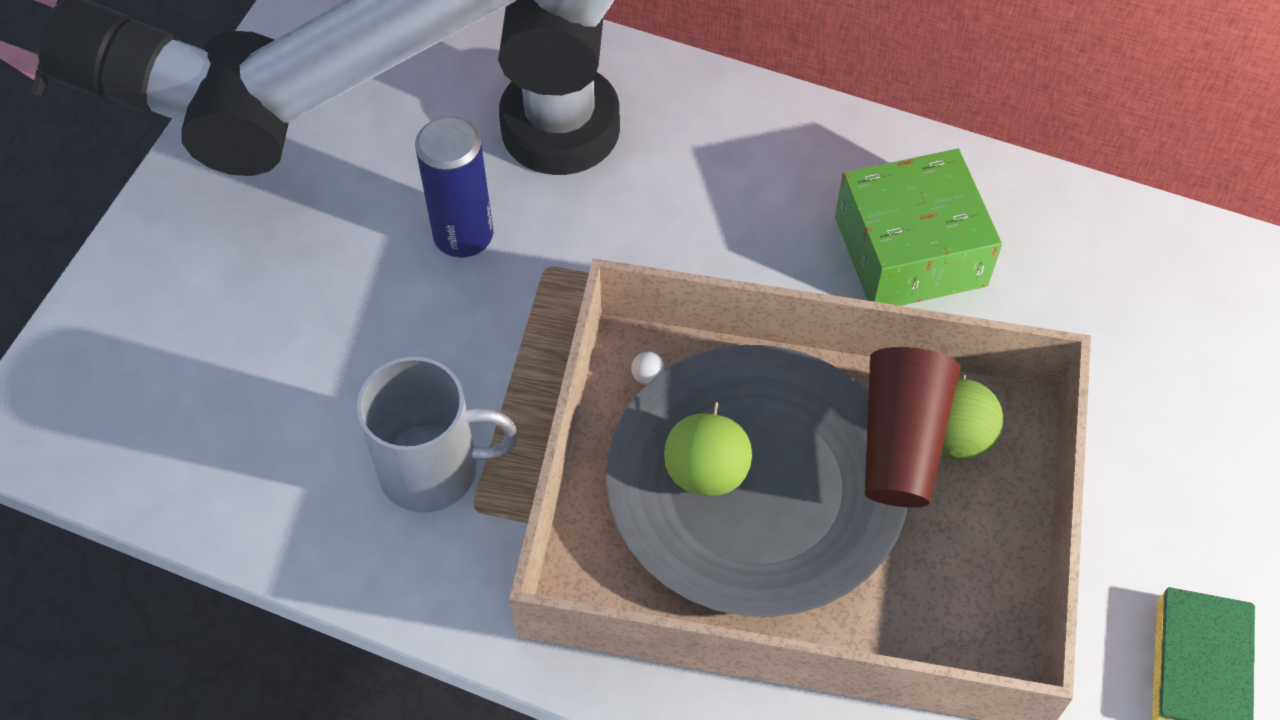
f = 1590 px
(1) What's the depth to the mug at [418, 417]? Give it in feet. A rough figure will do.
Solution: 4
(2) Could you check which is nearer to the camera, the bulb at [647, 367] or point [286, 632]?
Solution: bulb at [647, 367]
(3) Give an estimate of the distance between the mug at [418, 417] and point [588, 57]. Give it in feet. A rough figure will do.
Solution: 1
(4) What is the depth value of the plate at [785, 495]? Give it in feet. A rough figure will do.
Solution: 4
